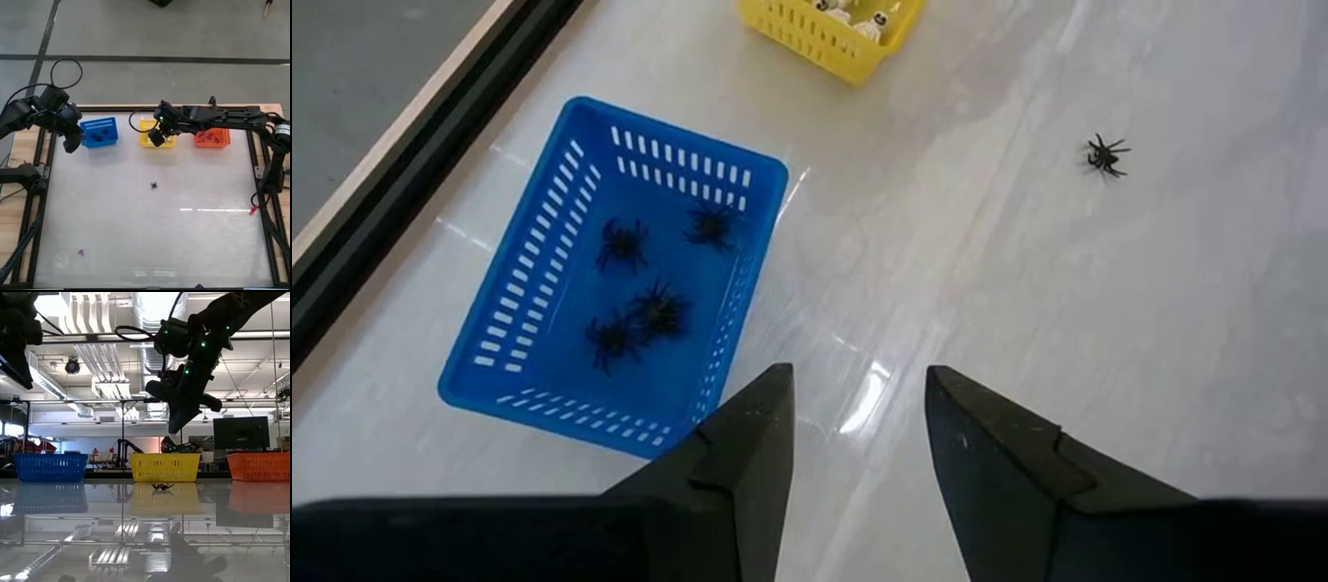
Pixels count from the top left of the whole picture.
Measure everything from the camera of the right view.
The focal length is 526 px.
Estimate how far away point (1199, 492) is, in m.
0.325
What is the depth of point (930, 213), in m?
0.335
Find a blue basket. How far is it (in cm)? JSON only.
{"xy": [536, 257], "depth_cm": 25.5}
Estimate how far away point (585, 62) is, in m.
0.318
